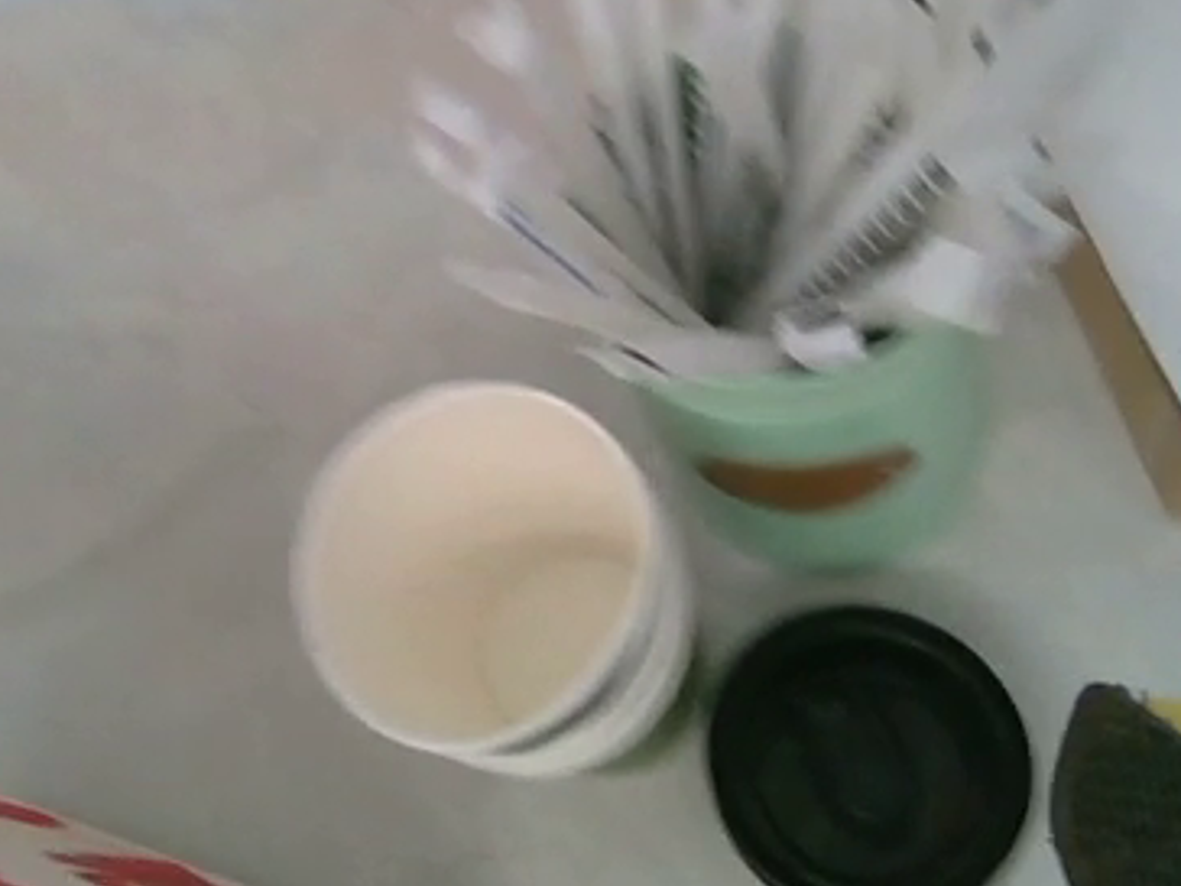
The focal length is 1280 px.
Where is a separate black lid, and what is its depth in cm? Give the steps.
Pixel: (867, 757)
Opposite edges: (708, 767), (1033, 767)
Apparent size = 1033 - 708 = 325 px
Real size ≈ 8.9 cm
Distance = focal length * real size / apparent size = 1280 * 8.9 / 325 = 35.1 cm
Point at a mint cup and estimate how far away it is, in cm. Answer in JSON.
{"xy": [809, 430], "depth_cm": 31.6}
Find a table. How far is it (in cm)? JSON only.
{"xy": [60, 293], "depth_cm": 60.0}
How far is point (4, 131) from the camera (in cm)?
66.7
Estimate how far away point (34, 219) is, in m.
0.630
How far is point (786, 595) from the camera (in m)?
0.425
